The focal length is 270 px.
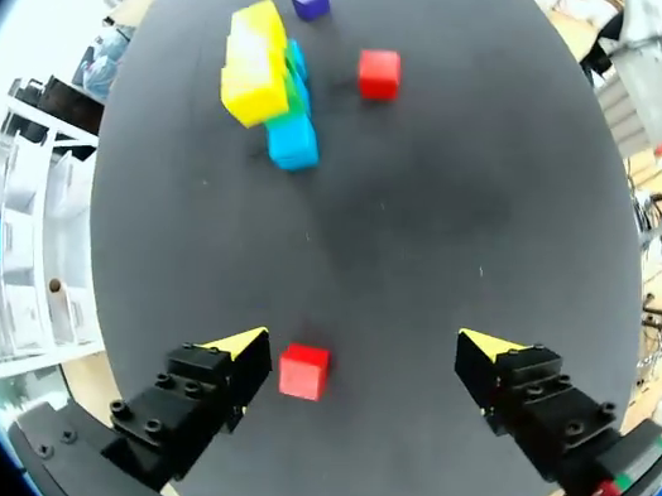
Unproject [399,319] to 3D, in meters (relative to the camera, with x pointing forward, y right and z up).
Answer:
(0.192, 0.051, -0.055)

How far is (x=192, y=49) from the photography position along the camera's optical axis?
245 millimetres

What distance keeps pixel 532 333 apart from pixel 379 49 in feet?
0.97

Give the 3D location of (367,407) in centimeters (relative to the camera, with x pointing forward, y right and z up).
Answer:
(19.4, 2.6, -13.4)

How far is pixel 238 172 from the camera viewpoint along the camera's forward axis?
0.720ft

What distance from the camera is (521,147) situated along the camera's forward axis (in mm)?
175

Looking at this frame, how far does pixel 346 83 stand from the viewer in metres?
0.20

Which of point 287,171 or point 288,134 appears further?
point 287,171

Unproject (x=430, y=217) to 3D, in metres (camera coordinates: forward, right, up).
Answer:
(0.190, 0.074, 0.023)

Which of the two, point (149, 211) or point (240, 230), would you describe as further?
point (149, 211)

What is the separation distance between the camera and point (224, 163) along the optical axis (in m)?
0.22

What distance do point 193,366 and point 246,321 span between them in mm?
152

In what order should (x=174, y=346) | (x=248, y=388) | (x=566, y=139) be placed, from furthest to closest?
(x=174, y=346)
(x=566, y=139)
(x=248, y=388)

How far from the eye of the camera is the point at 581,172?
16.1cm

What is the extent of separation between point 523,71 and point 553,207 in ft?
0.49

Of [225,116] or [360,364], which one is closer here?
[360,364]

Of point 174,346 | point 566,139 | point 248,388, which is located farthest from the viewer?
point 174,346

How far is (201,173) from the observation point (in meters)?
0.23

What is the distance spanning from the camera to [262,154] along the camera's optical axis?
21.6 cm

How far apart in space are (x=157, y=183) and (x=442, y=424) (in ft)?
1.20

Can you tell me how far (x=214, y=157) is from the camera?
0.739ft

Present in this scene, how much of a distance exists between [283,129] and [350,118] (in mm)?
61

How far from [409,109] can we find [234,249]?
0.19m
